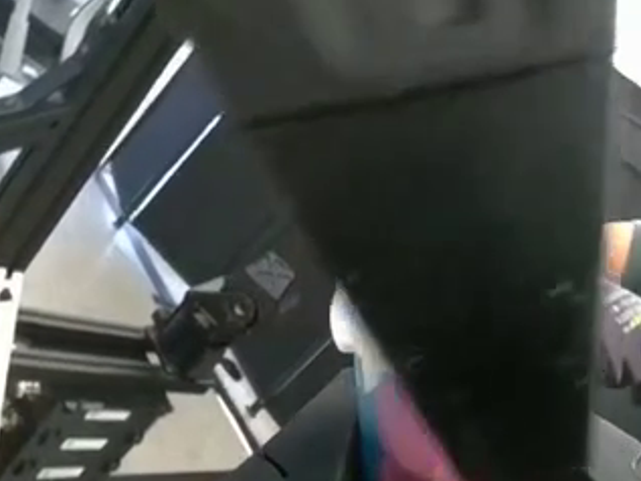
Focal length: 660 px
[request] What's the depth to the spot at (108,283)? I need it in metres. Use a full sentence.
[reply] Along the camera's viewing axis, the spot at (108,283) is 2.40 m out.
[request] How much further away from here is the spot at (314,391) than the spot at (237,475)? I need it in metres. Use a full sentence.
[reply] The front-to-back separation from the spot at (237,475) back to the spot at (314,391) is 2.24 m.
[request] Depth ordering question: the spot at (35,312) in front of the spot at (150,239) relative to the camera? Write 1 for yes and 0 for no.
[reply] 1
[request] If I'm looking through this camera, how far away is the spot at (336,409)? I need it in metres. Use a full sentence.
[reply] Measured from the camera, the spot at (336,409) is 0.09 m away.
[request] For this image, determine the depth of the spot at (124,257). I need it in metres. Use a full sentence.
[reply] From the viewpoint of this photo, the spot at (124,257) is 2.64 m away.
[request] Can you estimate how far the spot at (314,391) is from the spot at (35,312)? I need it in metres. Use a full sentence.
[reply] The segment joining the spot at (35,312) and the spot at (314,391) has a length of 1.79 m.
